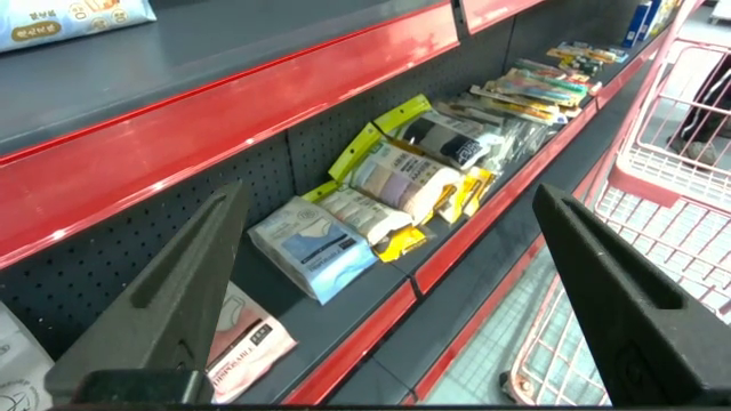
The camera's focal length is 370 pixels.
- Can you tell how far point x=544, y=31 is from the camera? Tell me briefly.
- In this image, the depth of point x=544, y=31 is roughly 46.8 inches.
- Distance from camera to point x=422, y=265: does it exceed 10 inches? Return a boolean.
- True
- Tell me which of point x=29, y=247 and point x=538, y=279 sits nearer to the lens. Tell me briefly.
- Weighing point x=29, y=247 against point x=538, y=279 for camera distance, the nearer is point x=29, y=247.
